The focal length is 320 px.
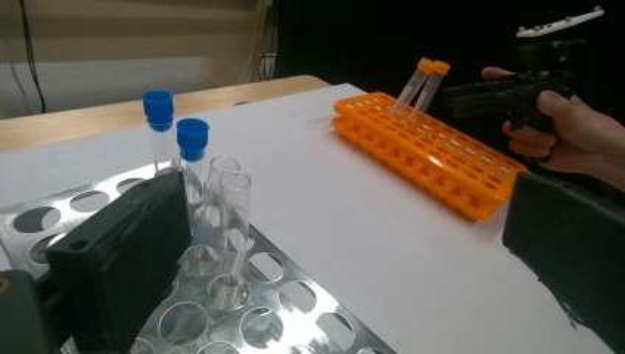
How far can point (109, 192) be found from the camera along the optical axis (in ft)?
0.599

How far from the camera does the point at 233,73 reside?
193.3 centimetres

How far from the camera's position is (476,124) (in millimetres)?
1064

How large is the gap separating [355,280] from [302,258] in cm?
4.8

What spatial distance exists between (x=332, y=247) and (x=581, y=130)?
0.959ft

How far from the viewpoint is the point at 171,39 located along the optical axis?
4.860ft

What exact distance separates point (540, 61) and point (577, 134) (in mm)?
96

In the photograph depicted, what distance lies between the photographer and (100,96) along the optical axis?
1.696 m

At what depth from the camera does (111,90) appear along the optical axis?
1767mm

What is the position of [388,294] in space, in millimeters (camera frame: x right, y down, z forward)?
(62, 96, 261)

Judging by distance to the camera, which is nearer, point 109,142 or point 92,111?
point 109,142

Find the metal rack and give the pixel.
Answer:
(295, 303)

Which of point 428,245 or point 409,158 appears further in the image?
point 409,158

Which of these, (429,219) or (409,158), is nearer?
(429,219)

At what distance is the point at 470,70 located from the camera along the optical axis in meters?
1.031

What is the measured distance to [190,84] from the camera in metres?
2.049

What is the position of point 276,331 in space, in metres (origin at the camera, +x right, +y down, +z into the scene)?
(-0.016, 0.068, 0.140)

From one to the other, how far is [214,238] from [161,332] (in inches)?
2.15
